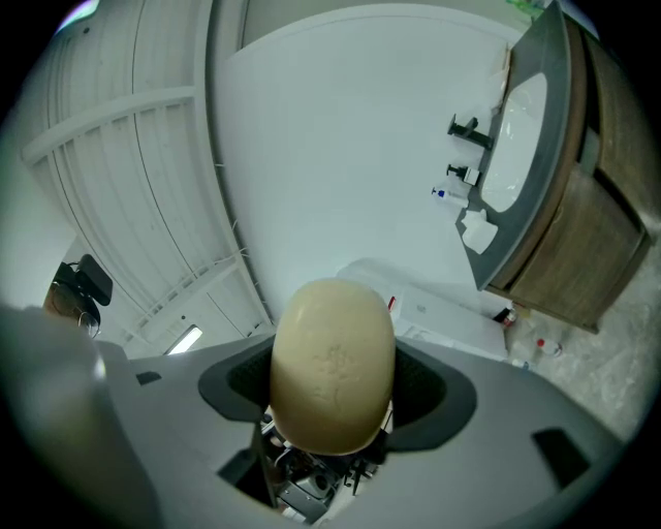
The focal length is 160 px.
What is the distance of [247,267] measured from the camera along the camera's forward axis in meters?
2.271

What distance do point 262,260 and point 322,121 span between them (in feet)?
5.364

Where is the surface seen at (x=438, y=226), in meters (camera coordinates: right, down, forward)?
(0.563, -0.183, 0.717)

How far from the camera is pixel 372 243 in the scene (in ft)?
3.236

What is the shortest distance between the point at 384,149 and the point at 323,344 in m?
0.850

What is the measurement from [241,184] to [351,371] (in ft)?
5.523

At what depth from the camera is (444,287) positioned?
2.906 ft

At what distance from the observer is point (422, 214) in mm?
726

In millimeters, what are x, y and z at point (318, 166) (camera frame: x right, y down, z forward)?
(-77, -569, 852)

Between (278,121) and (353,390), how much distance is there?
4.076 feet

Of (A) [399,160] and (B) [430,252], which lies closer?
(A) [399,160]

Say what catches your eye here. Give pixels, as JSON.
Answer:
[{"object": "white basin", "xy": [523, 129]}, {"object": "cream bar", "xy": [333, 362]}]

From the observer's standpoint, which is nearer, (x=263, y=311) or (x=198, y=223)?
(x=198, y=223)

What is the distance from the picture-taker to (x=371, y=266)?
1096 mm

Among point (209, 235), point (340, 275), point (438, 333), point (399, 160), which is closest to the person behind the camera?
point (399, 160)

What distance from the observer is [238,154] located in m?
1.078

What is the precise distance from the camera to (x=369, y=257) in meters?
1.063

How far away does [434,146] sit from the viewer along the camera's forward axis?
0.520 m
